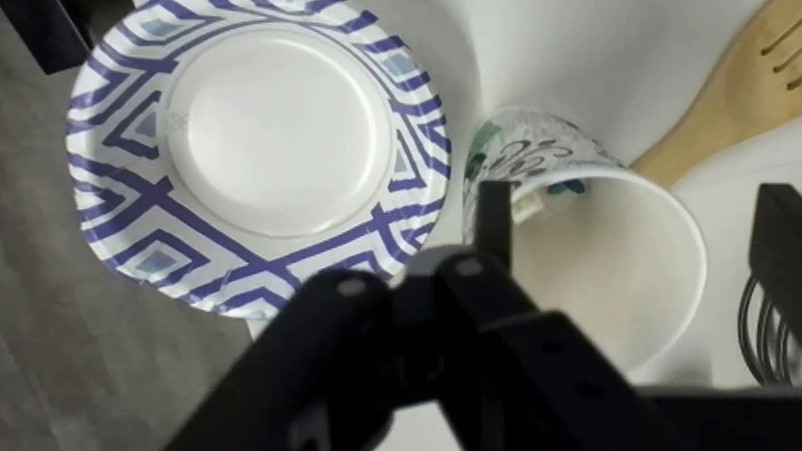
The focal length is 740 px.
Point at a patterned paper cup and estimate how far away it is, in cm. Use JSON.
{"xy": [600, 255], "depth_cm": 33.4}
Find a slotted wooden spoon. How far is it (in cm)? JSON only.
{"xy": [751, 80], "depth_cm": 36.5}
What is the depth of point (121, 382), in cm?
143.0
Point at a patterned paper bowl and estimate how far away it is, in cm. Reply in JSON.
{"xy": [278, 131], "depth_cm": 33.0}
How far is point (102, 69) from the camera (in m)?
0.280
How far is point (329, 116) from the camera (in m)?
0.332
